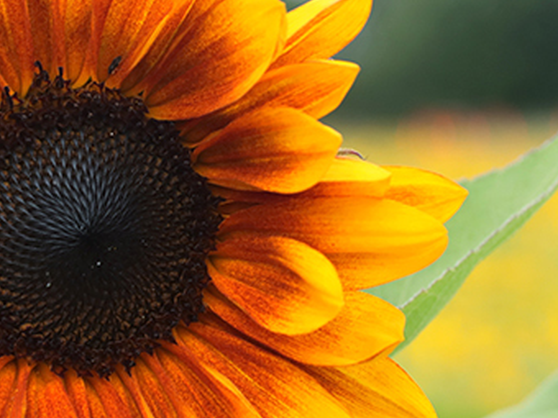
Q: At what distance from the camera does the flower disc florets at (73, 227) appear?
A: 34.2 cm
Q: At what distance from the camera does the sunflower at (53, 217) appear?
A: 34.2 cm
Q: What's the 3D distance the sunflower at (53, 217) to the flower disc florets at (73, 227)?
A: 0.4 cm
